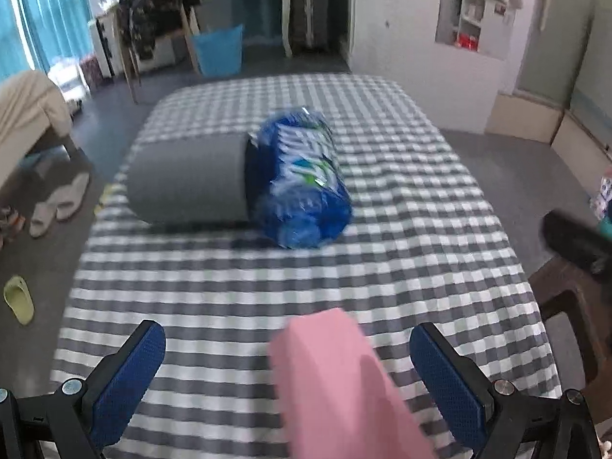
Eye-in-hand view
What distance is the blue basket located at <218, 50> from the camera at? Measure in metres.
1.592 m.
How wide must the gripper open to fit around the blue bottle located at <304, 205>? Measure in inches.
2.1 in.
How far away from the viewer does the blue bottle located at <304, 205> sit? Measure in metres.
0.195 m.
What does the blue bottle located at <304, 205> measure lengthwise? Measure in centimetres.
11.1 cm.
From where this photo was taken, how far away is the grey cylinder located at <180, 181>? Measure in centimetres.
20.6 cm.
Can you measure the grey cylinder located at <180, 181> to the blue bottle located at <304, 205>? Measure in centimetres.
9.2 cm.
